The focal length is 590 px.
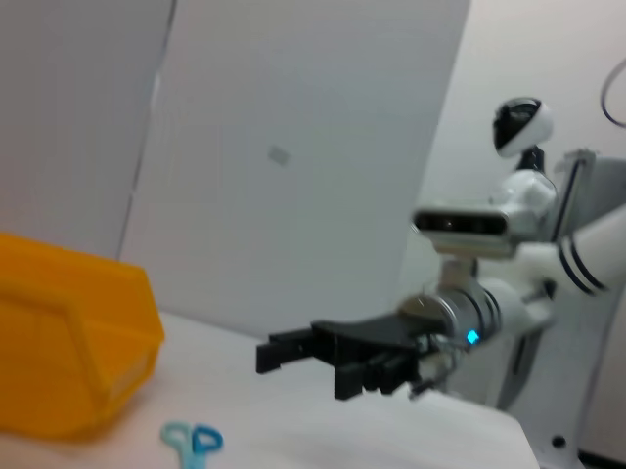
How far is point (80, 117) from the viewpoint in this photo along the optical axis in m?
0.860

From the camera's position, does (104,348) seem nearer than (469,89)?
Yes

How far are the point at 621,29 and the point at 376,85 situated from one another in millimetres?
2014

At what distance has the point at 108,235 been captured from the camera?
877 mm

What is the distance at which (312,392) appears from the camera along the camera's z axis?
70.0cm

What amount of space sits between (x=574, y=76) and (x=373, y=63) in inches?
74.80

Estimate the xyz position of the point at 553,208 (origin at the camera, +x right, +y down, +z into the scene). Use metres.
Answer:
(0.773, -0.089, 1.884)

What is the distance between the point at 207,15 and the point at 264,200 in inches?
10.85

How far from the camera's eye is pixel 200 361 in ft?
2.338

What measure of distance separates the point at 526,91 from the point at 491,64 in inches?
6.99

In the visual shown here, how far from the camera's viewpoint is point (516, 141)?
1.986 metres

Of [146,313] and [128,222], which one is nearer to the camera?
[146,313]

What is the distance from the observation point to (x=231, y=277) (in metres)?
0.876

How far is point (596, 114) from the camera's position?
239.7cm

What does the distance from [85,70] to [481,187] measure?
1.929 metres

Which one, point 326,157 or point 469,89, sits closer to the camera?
point 326,157

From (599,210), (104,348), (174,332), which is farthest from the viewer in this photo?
(599,210)

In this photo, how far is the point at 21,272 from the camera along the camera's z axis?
0.563 metres

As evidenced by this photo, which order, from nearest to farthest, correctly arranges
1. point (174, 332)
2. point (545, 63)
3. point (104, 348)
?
point (104, 348), point (174, 332), point (545, 63)

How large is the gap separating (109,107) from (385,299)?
0.478m

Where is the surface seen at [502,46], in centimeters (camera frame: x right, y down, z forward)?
(78.9, -77.1, 242.6)

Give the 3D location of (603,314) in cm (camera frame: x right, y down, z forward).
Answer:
(95.9, 25.0, 194.8)

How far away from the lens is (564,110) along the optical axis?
2.415 metres
